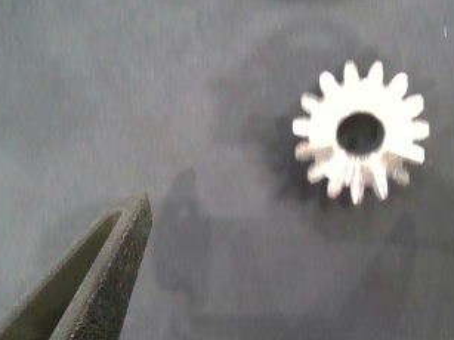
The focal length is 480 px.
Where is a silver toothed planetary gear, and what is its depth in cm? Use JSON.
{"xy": [363, 130], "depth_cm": 16.8}
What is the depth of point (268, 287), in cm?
19.1
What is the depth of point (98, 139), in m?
0.179
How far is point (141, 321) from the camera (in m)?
0.199
